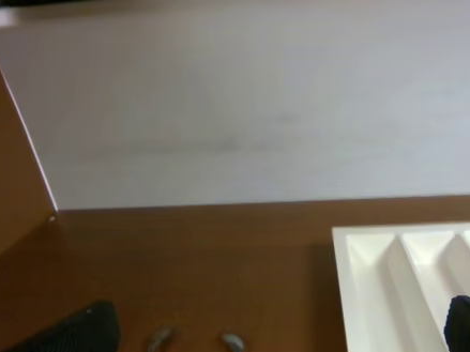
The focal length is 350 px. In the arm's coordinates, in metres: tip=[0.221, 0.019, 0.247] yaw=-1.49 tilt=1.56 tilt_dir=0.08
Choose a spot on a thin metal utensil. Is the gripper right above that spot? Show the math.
Thin metal utensil: pixel (235, 342)
Where the gripper would land: below the image
Offset right in the image ≈ -0.072 m
Offset up in the image ≈ 0.208 m
Image right, in the arm's axes = (cos(yaw), sin(yaw)) = (cos(-1.49), sin(-1.49)) = (0.081, -0.997)
Image up, in the arm's axes = (-sin(yaw), cos(yaw)) = (0.997, 0.081)
Move = offset right × image right + offset up × image up = -0.072 × (0.081, -0.997) + 0.208 × (0.997, 0.081) = (0.202, 0.089) m
Target = tip + move = (0.221, 0.019) + (0.202, 0.089) = (0.423, 0.108) m
Distance to move = √(0.202² + 0.089²) = 0.221 m
Lined up (within 0.02 m)? 0.221 ≥ 0.02, so no
